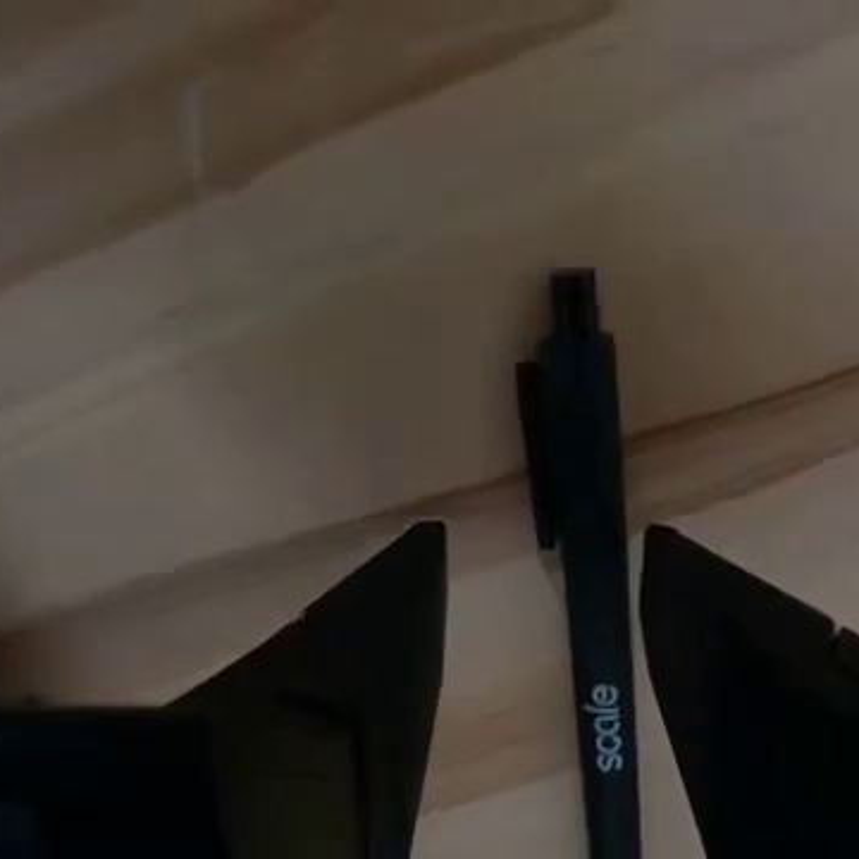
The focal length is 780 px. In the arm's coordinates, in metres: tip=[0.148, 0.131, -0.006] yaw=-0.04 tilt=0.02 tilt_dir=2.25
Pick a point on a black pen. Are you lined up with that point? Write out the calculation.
Black pen: pixel (585, 549)
Where the gripper would land: (553, 547)
Gap right in the picture ≈ 0.005 m
Gap up in the picture ≈ -0.001 m
Picture right, in the arm's axes = (cos(yaw), sin(yaw)) = (cos(-0.04), sin(-0.04)) = (0.999, -0.040)
Picture up, in the arm's axes = (-sin(yaw), cos(yaw)) = (0.040, 0.999)
Move = gap right * picture right + gap up * picture up = 0.005 * (0.999, -0.040) + (-0.001) * (0.040, 0.999) = (0.005, -0.001) m
Target = tip + move = (0.148, 0.131) + (0.005, -0.001) = (0.153, 0.130) m
Distance to move = sqrt(0.005^2 + (-0.001)^2) = 0.005 m
Lined up (within 0.02 m)? 0.005 < 0.02, so yes
